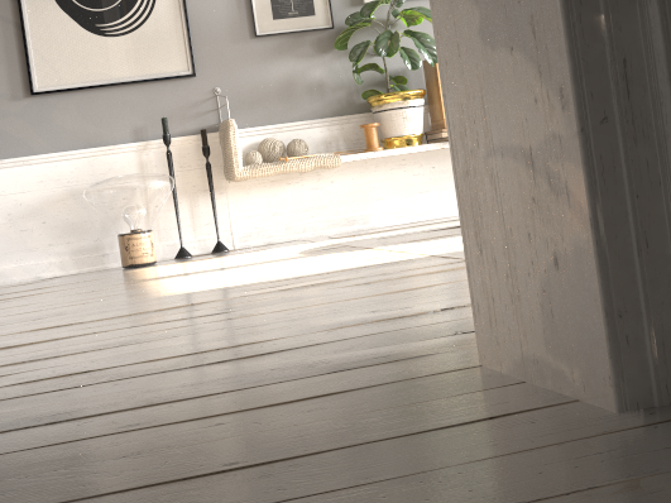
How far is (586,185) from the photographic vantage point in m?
1.26

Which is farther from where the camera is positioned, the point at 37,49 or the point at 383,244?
the point at 37,49

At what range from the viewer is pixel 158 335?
2.57m

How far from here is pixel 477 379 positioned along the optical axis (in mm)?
1574

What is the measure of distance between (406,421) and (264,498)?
0.96 ft

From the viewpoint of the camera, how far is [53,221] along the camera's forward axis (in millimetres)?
5413

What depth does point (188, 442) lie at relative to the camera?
1.43 m

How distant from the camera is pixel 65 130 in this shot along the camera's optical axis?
5412 millimetres

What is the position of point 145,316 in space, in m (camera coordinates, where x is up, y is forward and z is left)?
(-0.17, 3.02, 0.51)

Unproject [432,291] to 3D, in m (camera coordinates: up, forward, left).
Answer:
(-0.09, 2.69, -0.23)

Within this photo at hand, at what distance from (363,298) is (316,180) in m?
3.03

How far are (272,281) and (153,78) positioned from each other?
7.39 ft

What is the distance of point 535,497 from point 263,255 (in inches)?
151

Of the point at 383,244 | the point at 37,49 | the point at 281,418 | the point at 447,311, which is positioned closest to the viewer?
the point at 281,418

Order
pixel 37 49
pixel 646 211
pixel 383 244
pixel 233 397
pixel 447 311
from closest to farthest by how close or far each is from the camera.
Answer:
pixel 646 211
pixel 233 397
pixel 447 311
pixel 383 244
pixel 37 49

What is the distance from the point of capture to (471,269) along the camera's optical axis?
5.41ft

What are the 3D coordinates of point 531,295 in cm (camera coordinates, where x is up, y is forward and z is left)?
(-6, 145, -25)

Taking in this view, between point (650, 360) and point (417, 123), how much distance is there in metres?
4.33

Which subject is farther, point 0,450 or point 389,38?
point 389,38

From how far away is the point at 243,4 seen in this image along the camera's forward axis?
18.4ft

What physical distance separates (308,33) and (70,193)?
1.46m

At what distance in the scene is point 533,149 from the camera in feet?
4.50

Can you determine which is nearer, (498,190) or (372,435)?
(372,435)
